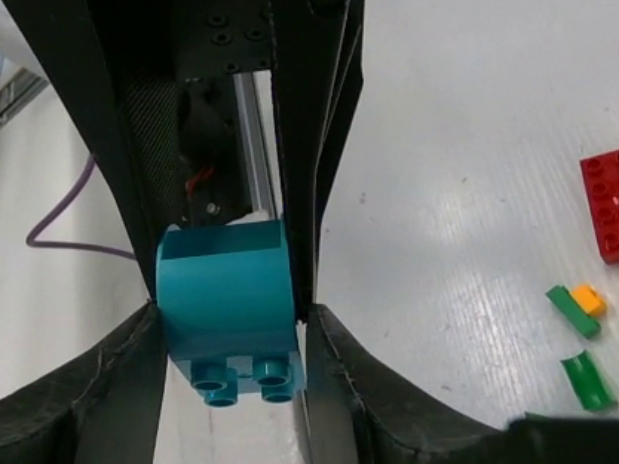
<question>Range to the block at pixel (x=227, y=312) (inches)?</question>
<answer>5.3 in.</answer>
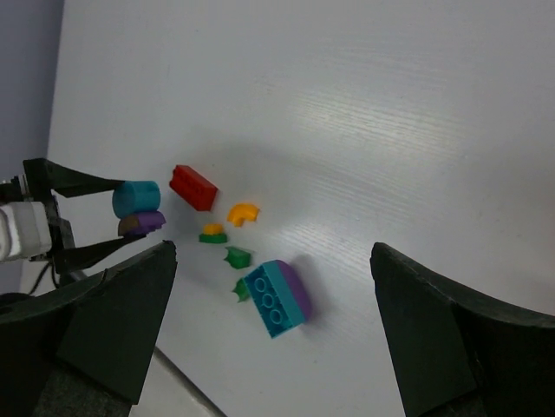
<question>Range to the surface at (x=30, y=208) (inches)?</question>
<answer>11.6 in.</answer>
